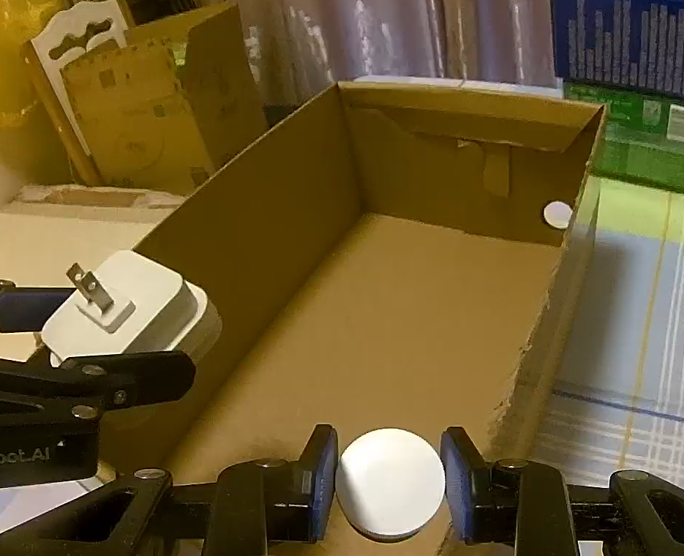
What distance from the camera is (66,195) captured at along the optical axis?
1.349 metres

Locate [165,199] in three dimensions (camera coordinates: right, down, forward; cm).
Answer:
(-40.3, -18.1, 119.8)

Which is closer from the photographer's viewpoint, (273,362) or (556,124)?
(556,124)

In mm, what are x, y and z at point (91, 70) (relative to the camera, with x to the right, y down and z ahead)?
(-601, -494, 1138)

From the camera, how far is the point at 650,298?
0.355 meters

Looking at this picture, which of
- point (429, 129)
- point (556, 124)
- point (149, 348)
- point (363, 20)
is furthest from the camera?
point (363, 20)

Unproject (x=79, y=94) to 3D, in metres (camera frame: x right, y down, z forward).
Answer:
(-0.655, -0.458, 1.192)

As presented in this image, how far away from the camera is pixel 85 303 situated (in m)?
0.202

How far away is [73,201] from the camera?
1.317 m

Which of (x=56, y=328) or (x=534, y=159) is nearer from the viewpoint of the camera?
(x=56, y=328)

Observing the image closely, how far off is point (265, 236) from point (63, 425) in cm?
27.5

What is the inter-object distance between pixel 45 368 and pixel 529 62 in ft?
4.983

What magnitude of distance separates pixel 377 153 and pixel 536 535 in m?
0.403

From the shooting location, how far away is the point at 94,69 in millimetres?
1130

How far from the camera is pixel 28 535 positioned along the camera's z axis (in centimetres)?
6.3

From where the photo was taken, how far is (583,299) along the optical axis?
36.9 centimetres

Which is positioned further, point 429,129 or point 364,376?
point 429,129

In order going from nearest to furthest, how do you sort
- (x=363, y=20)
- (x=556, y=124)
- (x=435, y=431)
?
(x=435, y=431) → (x=556, y=124) → (x=363, y=20)

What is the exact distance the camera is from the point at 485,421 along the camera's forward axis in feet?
1.022

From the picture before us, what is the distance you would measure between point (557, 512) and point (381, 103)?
1.235 feet

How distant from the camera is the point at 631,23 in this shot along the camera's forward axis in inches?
14.25

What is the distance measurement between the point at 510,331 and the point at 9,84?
56.30 inches

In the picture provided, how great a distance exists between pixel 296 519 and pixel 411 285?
1.083 feet
